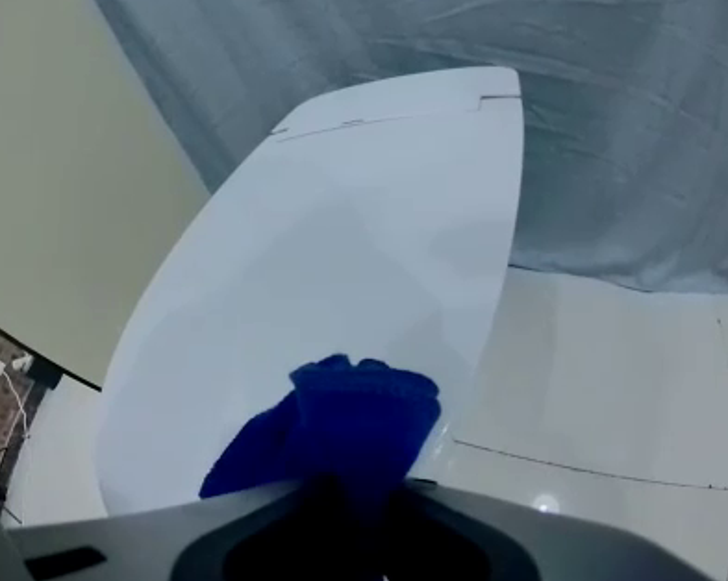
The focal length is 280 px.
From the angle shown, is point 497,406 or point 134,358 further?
point 497,406

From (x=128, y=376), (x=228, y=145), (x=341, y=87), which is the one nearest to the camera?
(x=128, y=376)

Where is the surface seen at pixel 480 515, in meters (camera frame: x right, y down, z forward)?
(0.035, 0.064, 0.062)

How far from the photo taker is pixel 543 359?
0.558 m

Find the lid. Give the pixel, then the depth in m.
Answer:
[341,221], 0.233 m

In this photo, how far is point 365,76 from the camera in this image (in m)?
0.551

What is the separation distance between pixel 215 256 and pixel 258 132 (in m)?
0.688

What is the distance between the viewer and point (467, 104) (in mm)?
307

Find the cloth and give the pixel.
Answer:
[330,424]

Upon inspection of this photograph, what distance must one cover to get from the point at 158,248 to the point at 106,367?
428mm

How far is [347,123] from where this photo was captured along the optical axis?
37.1cm

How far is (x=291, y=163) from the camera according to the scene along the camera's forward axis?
0.344 meters

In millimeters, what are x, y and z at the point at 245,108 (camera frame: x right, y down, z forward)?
(-334, -535, 718)

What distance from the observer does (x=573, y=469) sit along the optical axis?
405mm

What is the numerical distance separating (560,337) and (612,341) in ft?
0.435

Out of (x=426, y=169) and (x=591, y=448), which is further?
(x=591, y=448)

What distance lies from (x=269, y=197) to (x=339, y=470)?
0.293 metres

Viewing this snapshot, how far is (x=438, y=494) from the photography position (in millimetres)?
78

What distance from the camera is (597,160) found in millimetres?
473
